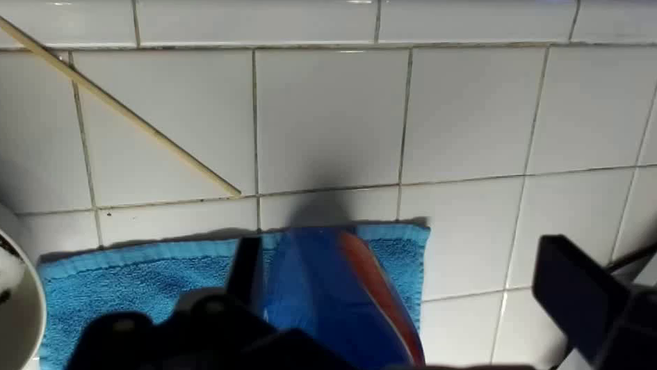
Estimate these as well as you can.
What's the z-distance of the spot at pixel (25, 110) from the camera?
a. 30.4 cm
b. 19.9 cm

a. 30.4 cm

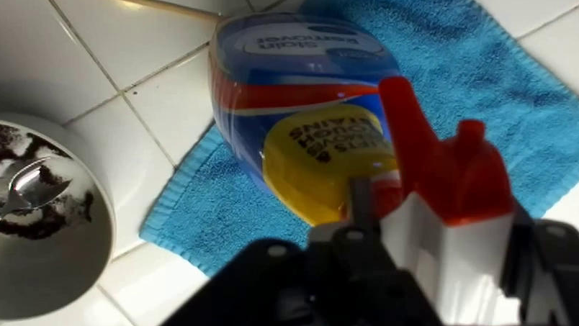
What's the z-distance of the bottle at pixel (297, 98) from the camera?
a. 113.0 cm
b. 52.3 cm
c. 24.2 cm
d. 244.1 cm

c. 24.2 cm

